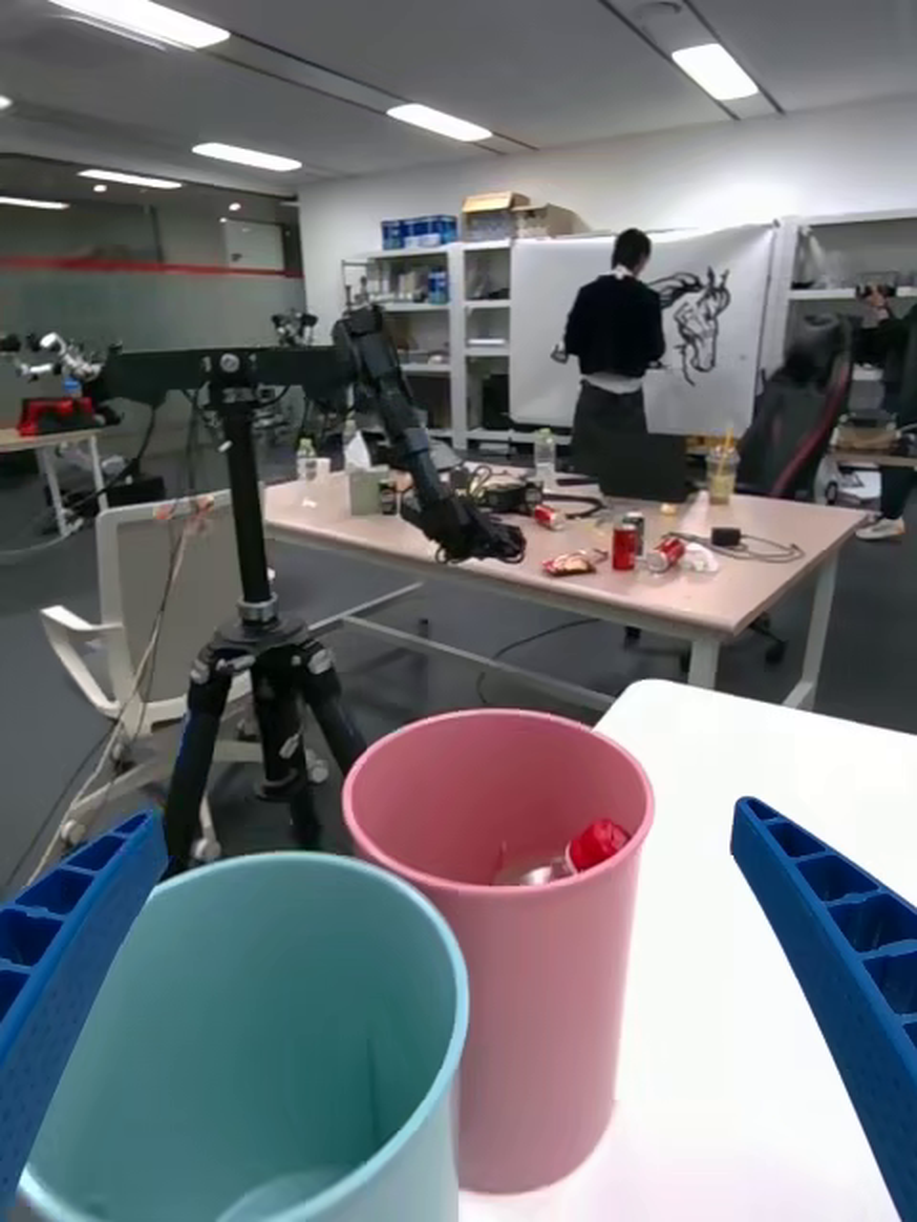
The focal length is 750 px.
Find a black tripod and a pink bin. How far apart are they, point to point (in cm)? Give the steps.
Black tripod: pixel (285, 663), depth: about 84.4 cm
Pink bin: pixel (539, 1066), depth: about 37.4 cm
Offset in the image plane: about 29.0 cm
Depth offset = 84.4 - 37.4 = 47.0 cm
Straight-line distance = sqrt(offset in the image plane^2 + depth offset^2) = sqrt(29.0^2 + 47.0^2) = 55.2 cm
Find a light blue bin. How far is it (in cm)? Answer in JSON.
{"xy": [277, 1037], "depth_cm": 36.3}
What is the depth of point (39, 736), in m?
2.601
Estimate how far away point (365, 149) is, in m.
6.715
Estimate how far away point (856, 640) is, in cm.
312.3
